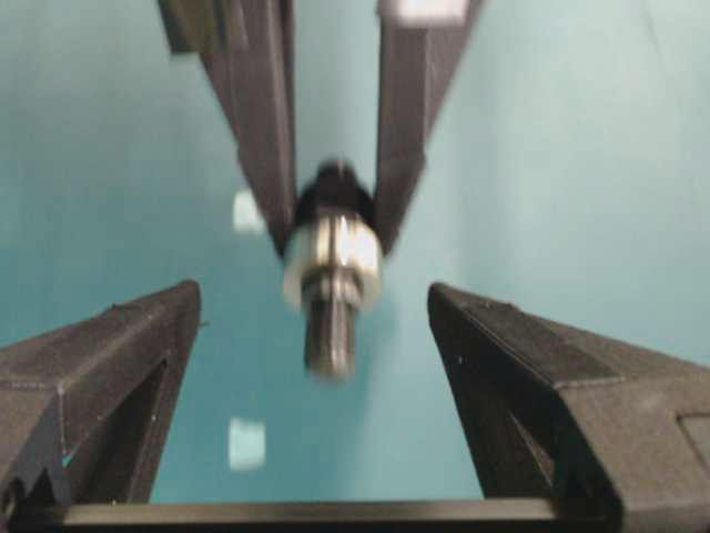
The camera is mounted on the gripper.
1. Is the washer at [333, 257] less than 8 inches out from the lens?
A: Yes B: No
A
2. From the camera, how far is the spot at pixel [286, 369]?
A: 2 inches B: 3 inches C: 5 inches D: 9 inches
D
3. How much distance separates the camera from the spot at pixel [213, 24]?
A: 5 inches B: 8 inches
A
